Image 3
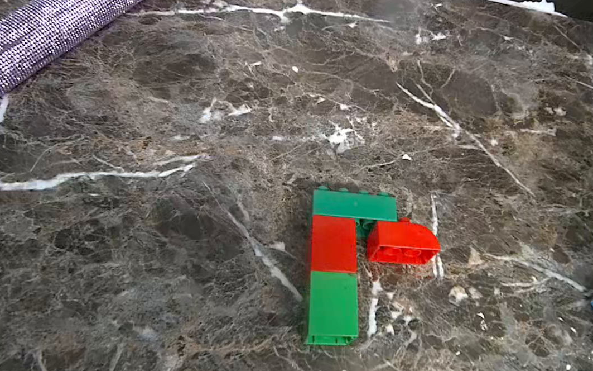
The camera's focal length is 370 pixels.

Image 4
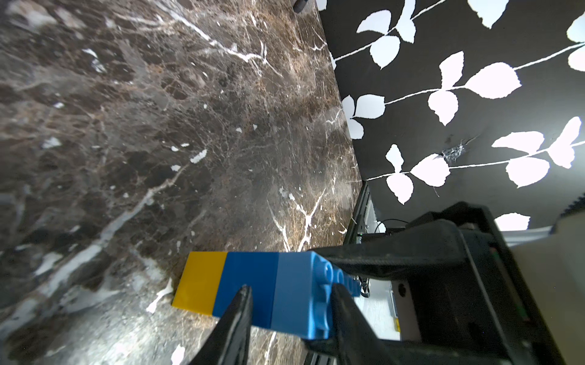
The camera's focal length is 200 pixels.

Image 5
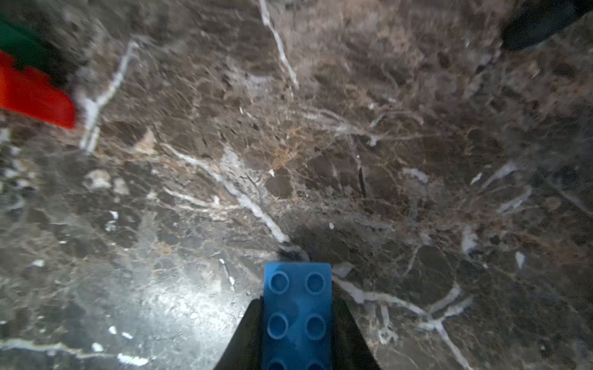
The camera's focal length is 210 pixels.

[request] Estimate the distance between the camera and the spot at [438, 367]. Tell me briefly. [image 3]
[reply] I'd estimate 25.3 cm.
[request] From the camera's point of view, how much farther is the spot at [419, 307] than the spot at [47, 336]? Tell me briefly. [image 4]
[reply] That's about 3.9 cm.
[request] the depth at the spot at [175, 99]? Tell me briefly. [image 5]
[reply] Roughly 12.8 cm.
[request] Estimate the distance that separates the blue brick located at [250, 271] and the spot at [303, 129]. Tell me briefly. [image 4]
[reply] 27.5 cm or so.
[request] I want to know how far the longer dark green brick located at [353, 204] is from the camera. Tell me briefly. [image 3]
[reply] 27.3 cm from the camera.
